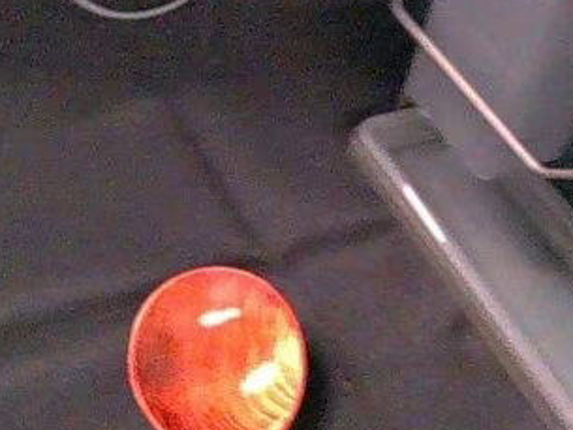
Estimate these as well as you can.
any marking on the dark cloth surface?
crease lines
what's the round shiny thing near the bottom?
a red-orange bowl or cup-like object
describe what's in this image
A glossy red-orange round object sits on creased dark fabric, with a grey tray-like object and a grey block at the right and thin wire-like pieces near the top.
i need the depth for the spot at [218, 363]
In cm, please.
Its depth is about 26.0 cm.
